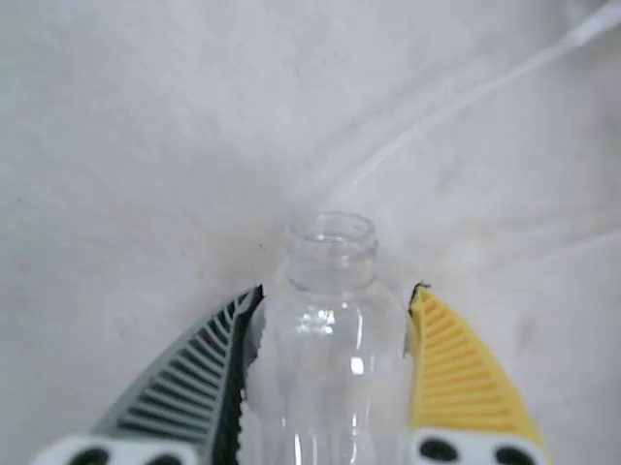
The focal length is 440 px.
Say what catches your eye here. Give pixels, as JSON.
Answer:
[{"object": "uncapped bottle", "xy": [330, 372]}]

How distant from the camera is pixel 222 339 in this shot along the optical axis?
10.0 cm

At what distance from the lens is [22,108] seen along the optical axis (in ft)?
0.431

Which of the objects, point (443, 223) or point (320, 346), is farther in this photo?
point (443, 223)

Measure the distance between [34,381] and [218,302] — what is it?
72 mm

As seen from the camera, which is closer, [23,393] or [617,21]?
[617,21]

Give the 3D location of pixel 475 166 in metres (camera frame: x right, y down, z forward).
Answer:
(0.048, -0.020, 0.130)

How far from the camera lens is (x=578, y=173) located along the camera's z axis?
0.422ft

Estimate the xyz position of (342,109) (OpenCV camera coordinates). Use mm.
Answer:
(9, -36, 127)

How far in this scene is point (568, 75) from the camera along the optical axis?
4.84 inches

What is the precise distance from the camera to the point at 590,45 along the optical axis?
120 millimetres

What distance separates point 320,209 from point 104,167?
6.7 centimetres

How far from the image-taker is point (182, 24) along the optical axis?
4.90 inches

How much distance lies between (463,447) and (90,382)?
12.7 cm

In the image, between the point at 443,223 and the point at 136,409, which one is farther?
the point at 443,223

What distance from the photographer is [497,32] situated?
121 millimetres

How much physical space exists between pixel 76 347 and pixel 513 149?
153 mm

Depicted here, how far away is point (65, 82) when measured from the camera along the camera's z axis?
0.129m
